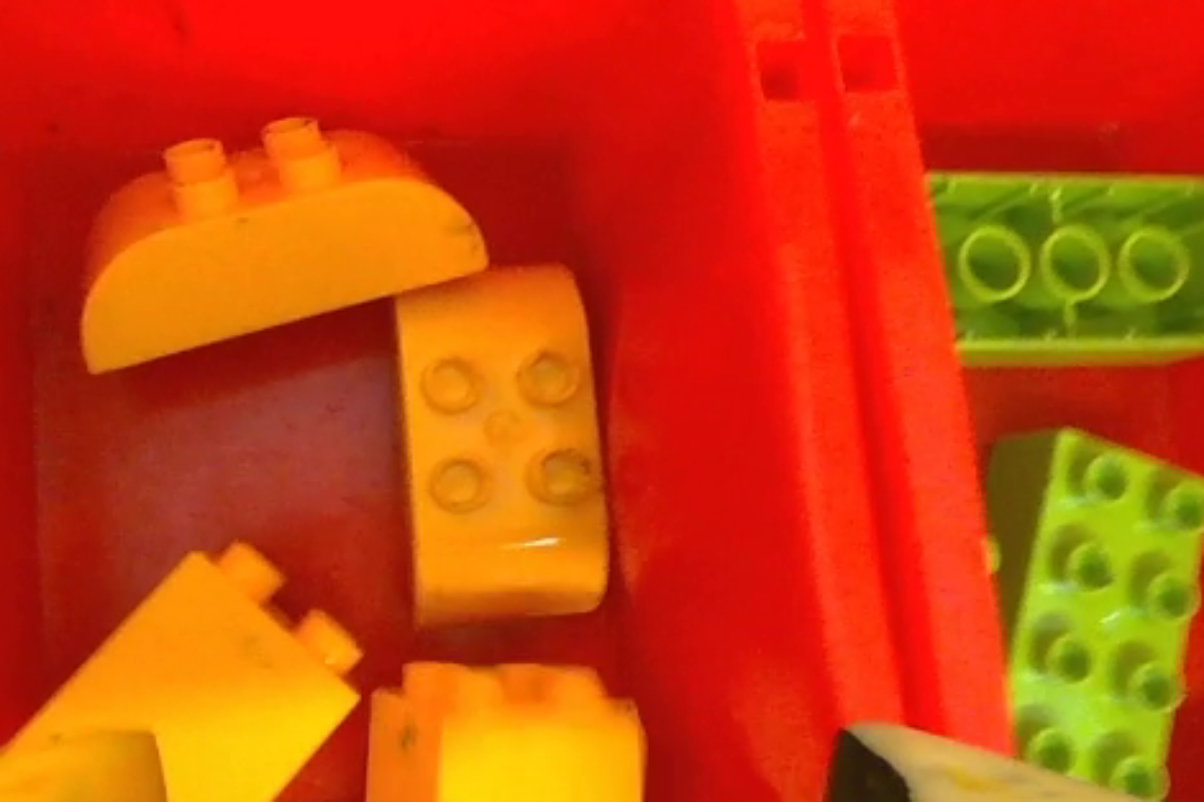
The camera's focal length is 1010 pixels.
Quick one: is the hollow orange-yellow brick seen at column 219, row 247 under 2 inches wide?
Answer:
Yes
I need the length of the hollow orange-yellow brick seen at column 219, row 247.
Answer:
2.1 inches
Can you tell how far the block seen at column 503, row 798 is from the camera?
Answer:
5.5 inches
